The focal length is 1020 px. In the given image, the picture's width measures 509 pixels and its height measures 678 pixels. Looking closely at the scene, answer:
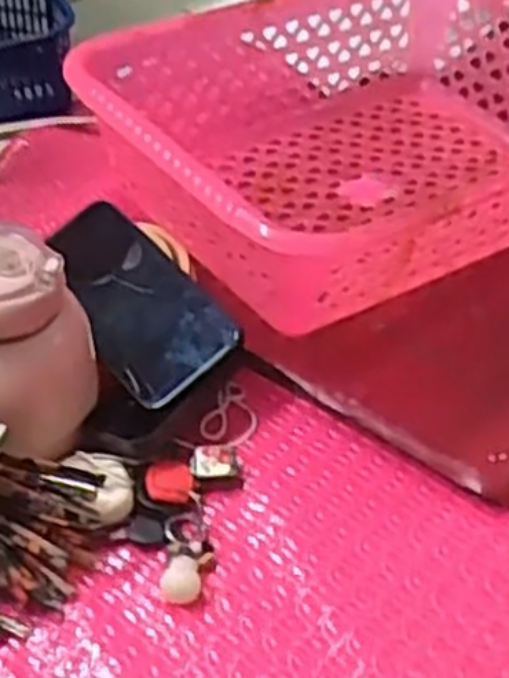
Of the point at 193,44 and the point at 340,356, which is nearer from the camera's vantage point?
the point at 340,356

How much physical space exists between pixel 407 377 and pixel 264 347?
9.0cm

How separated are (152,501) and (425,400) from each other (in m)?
0.179

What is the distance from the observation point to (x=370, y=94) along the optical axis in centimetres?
85.8

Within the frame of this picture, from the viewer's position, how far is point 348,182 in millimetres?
755

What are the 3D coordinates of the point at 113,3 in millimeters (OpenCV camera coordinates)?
(-143, -338, 1046)

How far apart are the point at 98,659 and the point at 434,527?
0.668 feet

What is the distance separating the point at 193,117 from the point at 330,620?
39.6 cm

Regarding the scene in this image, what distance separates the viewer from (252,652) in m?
0.521

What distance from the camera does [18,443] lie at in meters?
0.582

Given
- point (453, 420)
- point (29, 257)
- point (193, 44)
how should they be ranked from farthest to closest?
point (193, 44) → point (453, 420) → point (29, 257)

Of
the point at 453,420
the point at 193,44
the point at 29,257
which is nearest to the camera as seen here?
the point at 29,257

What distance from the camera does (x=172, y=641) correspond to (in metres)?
0.525

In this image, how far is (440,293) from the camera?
2.214ft

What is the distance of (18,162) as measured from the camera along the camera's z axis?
765mm

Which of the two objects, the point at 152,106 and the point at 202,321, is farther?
the point at 152,106

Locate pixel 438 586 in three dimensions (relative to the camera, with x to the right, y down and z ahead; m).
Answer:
(0.100, 0.135, 0.554)

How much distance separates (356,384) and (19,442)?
207 millimetres

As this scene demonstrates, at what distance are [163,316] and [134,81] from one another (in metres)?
0.181

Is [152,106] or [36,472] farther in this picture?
[152,106]

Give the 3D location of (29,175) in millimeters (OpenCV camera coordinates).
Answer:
(-169, -123, 764)

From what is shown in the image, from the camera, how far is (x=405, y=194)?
2.471ft

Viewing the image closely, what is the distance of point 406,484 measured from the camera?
0.601m
